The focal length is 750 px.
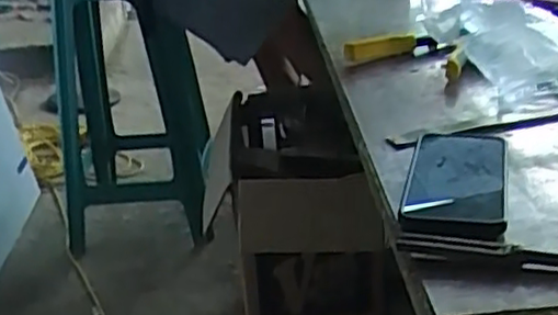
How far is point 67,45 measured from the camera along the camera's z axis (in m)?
2.161

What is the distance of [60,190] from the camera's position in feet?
7.560

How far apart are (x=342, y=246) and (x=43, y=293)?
912 mm

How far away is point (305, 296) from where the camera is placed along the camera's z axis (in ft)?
4.500

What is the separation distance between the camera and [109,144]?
235.8 cm

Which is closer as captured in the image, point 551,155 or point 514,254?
point 514,254

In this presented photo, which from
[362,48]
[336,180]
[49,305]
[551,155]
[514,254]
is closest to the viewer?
[514,254]

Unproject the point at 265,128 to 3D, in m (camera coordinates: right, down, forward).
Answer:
(-0.025, -0.058, 1.564)

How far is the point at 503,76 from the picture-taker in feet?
2.619

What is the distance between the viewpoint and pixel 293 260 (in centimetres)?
132.2

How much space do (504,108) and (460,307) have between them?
367mm

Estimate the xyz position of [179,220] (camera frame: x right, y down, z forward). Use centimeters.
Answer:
(-26.5, 17.0, 207.1)

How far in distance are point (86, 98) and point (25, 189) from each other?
306 millimetres

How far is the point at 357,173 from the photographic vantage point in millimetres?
1256

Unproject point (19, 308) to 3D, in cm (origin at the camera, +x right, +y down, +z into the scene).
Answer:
(-58.5, 34.7, 178.7)

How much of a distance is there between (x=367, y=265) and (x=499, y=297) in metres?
0.886

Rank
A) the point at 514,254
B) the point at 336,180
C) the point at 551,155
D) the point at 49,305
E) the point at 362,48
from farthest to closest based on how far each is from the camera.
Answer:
1. the point at 49,305
2. the point at 336,180
3. the point at 362,48
4. the point at 551,155
5. the point at 514,254

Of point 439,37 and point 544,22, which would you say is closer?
point 544,22

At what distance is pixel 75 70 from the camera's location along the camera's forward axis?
7.122 ft

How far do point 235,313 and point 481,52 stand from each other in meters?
1.006

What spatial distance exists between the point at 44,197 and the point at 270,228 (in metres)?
1.224

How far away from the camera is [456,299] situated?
0.466m

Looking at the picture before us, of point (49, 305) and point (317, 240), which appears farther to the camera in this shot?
point (49, 305)
